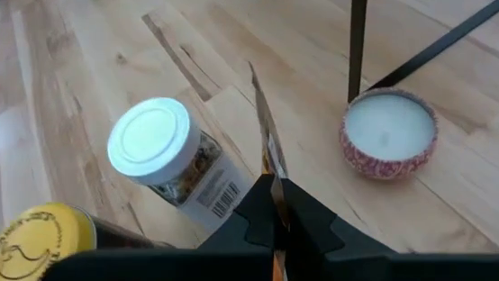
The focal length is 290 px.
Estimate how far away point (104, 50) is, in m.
0.38
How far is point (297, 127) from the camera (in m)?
0.25
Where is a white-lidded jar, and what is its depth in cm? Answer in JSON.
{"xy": [164, 153], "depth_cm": 13.2}
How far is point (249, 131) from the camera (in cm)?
25.7
